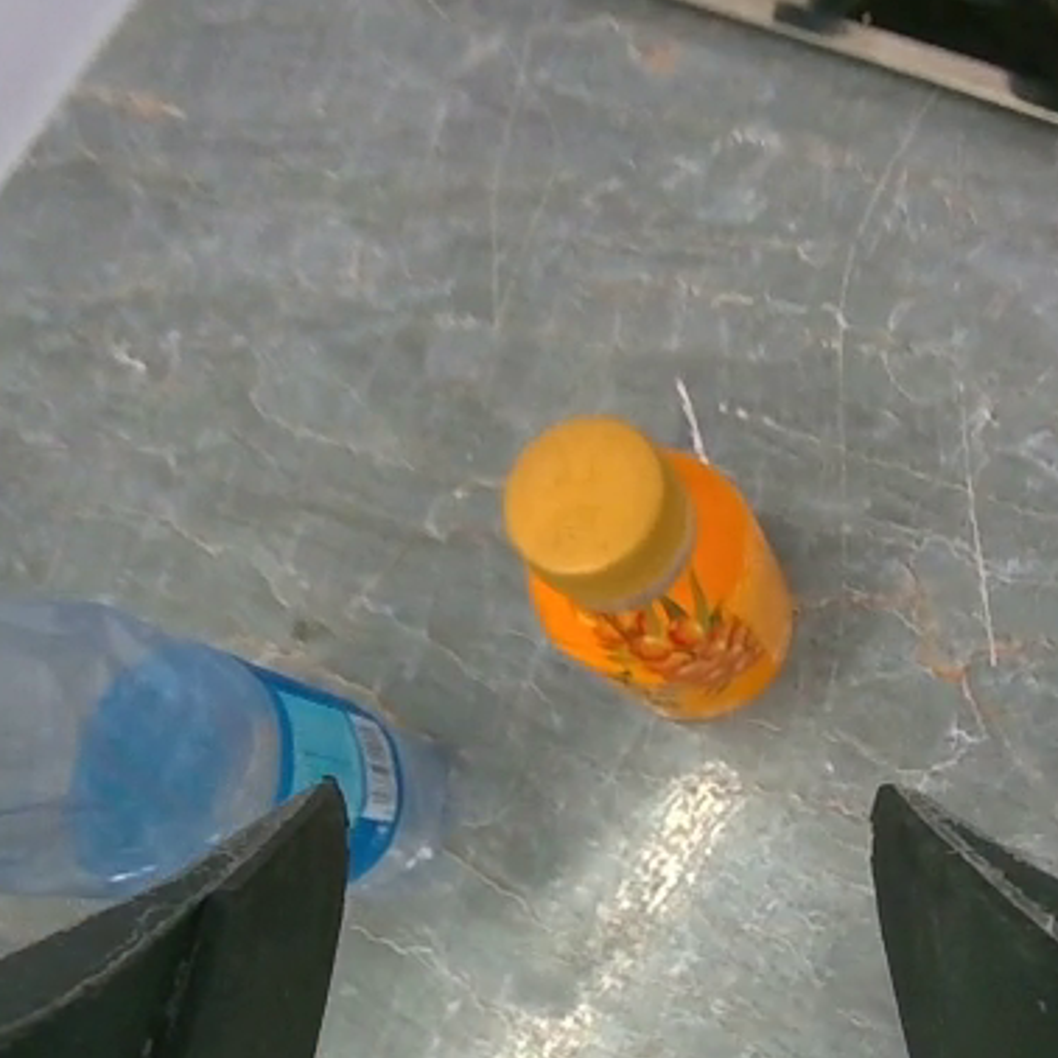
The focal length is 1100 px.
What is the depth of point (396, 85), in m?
0.444
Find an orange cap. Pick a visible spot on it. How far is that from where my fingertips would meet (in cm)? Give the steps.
Where the fingertips would meet: pixel (610, 815), depth ~ 14.9 cm
Orange cap: pixel (594, 505), depth ~ 24.3 cm
Ahead = object depth - fingertip depth = 24.3 - 14.9 = 9.4 cm
Right of the fingertips ~ -0.5 cm
Down from the fingertips ~ -5.6 cm
Straight-line distance = sqrt(ahead**2 + right**2 + down**2) = sqrt(9.4**2 + (-0.5)**2 + (-5.6)**2) = 11.0 cm
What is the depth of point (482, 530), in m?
0.384
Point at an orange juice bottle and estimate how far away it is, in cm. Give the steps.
Location: (659, 589)
Edge pixels: (588, 664), (708, 465)
Size in pixels = sqrt((708 - 588)**2 + (664 - 465)**2) = 232 px
True size ~ 5.9 cm
Depth = focal length * true size / size in pixels = 1100 * 5.9 / 232 = 28.0 cm
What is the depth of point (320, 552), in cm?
40.2
